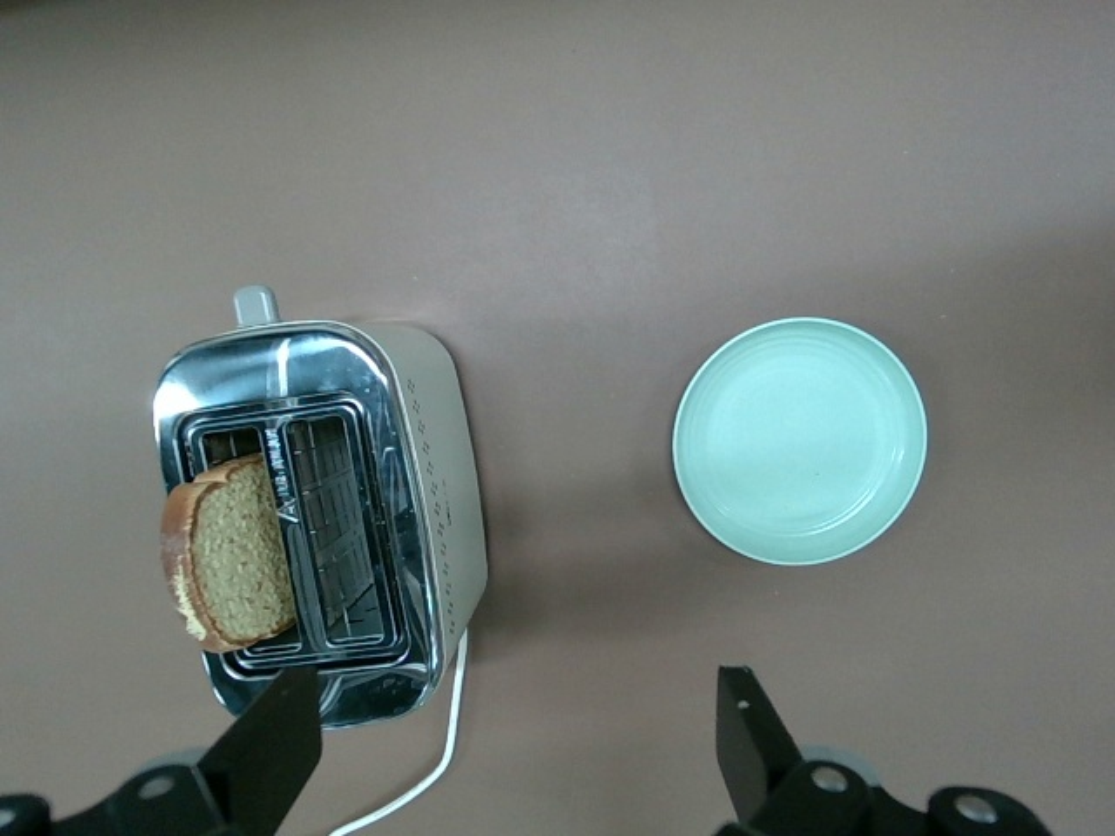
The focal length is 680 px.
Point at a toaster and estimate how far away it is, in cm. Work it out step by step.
Location: (351, 410)
Edge pixels: (290, 323), (367, 721)
Size in the image = √((367 - 290)² + (721 - 323)²) = 405 px
Actual size ≈ 24.5 cm
Depth = focal length · actual size / size in the image = 680 · 24.5 / 405 = 41.1 cm
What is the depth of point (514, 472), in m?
0.57
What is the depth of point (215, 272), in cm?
56.3
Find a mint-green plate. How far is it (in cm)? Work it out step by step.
Location: (798, 431)
Edge pixels: (673, 442), (925, 442)
Size in the image = 925 - 673 = 252 px
Actual size ≈ 19.9 cm
Depth = focal length · actual size / size in the image = 680 · 19.9 / 252 = 53.7 cm
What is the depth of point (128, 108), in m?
0.55
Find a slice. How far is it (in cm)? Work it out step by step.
Location: (227, 570)
Edge pixels: (205, 472), (243, 646)
Size in the image = √((243 - 205)² + (646 - 472)²) = 178 px
Actual size ≈ 10.1 cm
Depth = focal length · actual size / size in the image = 680 · 10.1 / 178 = 38.6 cm
